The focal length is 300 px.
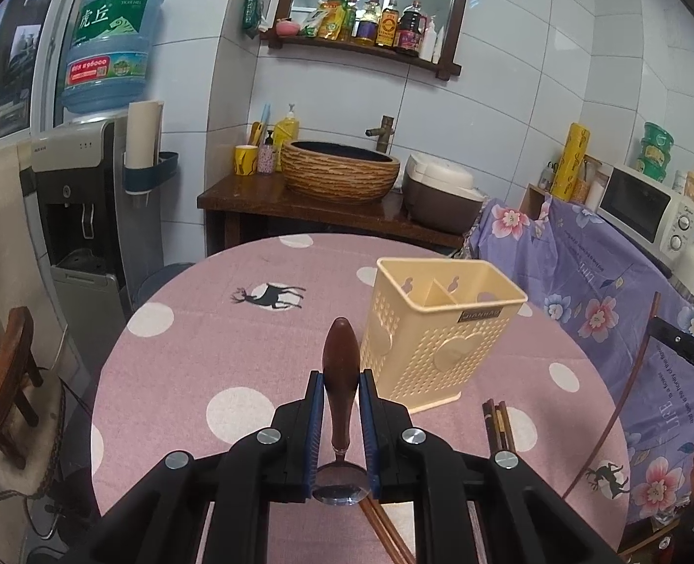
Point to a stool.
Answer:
(7,381)

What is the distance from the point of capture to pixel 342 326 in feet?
0.410

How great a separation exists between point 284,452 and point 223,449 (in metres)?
0.210

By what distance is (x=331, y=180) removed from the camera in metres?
0.798

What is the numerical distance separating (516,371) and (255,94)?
48.70 inches

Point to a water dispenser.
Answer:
(80, 199)

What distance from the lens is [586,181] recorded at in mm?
943

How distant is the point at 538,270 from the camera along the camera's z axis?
851mm

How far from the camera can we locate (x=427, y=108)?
1049 millimetres

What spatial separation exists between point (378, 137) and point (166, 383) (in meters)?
1.077

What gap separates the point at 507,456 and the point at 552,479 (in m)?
0.320

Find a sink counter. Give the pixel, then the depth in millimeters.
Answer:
[331, 204], 847 millimeters

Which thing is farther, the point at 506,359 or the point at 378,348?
the point at 506,359

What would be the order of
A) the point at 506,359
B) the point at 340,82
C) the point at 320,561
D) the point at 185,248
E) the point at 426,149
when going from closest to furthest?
the point at 320,561, the point at 506,359, the point at 185,248, the point at 340,82, the point at 426,149

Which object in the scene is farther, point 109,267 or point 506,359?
point 109,267

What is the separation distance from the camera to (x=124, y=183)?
0.572m

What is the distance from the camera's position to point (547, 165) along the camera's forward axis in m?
1.143

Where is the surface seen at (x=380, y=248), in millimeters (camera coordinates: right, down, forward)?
(74, -74, 652)

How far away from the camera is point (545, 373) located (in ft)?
1.296

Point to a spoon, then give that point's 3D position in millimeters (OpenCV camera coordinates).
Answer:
(340, 366), at (-3, 32, 112)

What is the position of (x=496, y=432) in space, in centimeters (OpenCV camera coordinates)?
(17.3, 16.9, 28.4)

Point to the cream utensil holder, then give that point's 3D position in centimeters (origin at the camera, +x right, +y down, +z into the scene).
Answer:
[435, 337], at (6.9, 4.2, 22.7)

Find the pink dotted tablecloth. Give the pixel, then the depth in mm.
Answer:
(243, 346), 339 mm
